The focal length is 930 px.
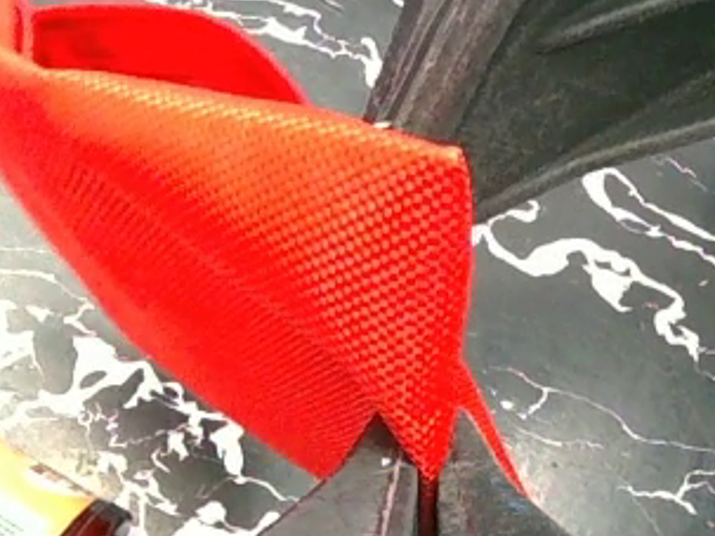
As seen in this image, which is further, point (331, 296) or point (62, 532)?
point (62, 532)

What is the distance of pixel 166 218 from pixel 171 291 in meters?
0.019

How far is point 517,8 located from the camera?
0.111m

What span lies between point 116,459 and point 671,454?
0.200 metres

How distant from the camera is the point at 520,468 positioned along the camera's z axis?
1.071ft

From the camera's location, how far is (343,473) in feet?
0.364

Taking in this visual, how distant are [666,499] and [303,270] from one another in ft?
0.884

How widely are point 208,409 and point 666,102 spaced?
0.218 m

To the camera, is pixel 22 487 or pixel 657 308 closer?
pixel 22 487

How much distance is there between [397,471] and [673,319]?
280mm

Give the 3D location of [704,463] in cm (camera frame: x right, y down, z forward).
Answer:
(13.3, 7.5, 34.1)

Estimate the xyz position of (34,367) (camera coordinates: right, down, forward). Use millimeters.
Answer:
(-104, 32, 309)

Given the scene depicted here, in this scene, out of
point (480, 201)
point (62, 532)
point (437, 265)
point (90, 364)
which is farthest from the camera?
point (90, 364)

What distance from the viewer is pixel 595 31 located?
0.380 ft

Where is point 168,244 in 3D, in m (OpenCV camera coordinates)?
(-0.025, -0.003, 0.126)

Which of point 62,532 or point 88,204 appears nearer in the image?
point 88,204

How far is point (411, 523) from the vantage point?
100 millimetres

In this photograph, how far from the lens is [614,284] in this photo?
1.194 feet

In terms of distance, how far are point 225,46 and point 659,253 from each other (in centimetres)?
24.0

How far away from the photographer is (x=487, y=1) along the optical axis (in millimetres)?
113

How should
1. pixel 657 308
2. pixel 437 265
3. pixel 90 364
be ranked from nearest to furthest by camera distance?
pixel 437 265
pixel 90 364
pixel 657 308

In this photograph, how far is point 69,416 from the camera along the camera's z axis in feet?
0.999

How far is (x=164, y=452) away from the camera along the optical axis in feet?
1.003
